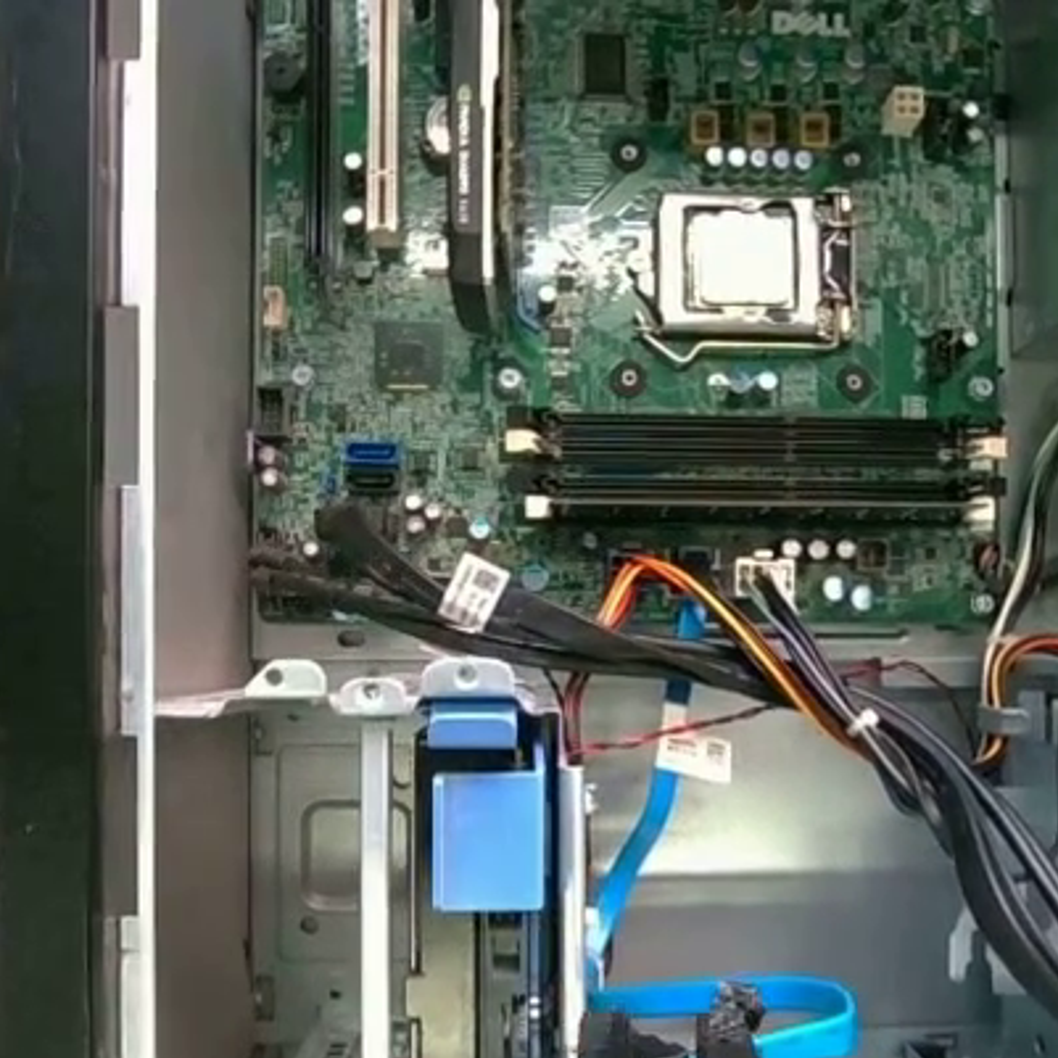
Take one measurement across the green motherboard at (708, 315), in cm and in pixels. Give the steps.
Real span ≈ 24.2 cm
Endpoints: (259, 315), (995, 315)
Apparent span = 995 − 259 = 736 px
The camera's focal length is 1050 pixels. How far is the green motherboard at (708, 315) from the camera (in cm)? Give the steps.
Depth = focal length × real span ÷ apparent span = 1050 × 24.2 ÷ 736 = 34.5 cm
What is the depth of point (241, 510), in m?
0.32
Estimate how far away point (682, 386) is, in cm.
34.3
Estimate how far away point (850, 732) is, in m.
0.29
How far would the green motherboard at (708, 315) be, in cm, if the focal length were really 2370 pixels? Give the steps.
Depth = focal length × real span ÷ apparent span = 2370 × 24.2 ÷ 736 = 77.9 cm
